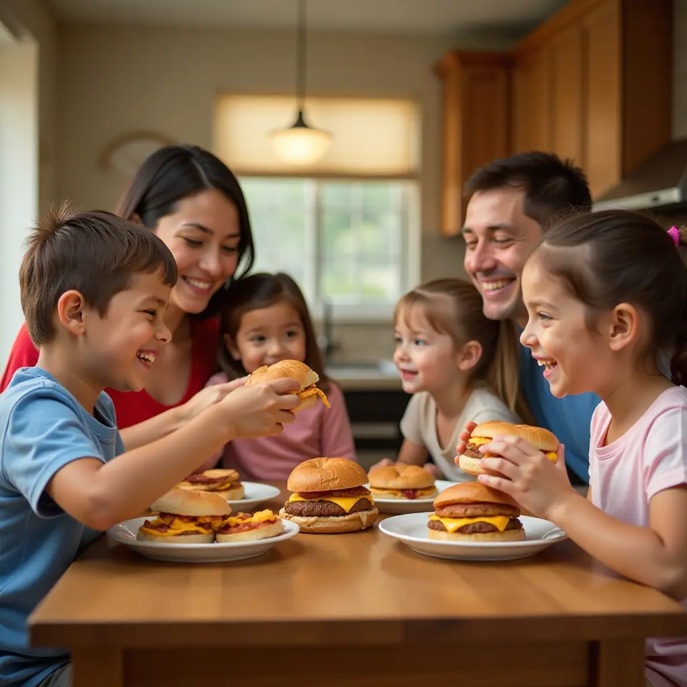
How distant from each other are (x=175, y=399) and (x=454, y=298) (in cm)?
84

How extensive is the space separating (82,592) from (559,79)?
4.75 meters

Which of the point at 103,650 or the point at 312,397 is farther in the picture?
the point at 312,397

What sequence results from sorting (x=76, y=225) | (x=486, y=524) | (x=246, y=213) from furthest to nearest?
(x=246, y=213) > (x=76, y=225) > (x=486, y=524)

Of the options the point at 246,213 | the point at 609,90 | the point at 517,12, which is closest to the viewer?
the point at 246,213

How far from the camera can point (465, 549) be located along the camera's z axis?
1213 millimetres

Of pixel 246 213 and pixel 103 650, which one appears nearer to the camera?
pixel 103 650

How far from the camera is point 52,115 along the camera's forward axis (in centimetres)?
564

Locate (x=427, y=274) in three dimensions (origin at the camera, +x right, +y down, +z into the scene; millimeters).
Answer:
(598, -493, 6113)

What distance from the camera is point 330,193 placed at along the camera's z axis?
6195mm

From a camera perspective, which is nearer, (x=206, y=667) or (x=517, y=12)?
(x=206, y=667)

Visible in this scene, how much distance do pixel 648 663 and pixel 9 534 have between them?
0.99 m

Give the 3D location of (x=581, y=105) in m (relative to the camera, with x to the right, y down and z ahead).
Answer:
(1.34, -1.34, 4.85)

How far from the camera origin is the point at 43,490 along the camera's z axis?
1.20 m

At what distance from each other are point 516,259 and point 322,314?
3.89 metres

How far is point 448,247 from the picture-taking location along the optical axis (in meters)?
6.13

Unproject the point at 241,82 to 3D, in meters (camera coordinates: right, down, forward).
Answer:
(-0.71, -1.80, 5.93)

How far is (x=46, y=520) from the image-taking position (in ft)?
4.39

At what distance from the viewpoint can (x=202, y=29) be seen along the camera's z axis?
589 centimetres

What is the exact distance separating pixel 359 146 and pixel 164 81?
141 cm

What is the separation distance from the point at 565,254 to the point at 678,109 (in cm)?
343

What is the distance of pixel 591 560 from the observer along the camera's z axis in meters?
1.26

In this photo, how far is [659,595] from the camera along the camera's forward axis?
3.51ft
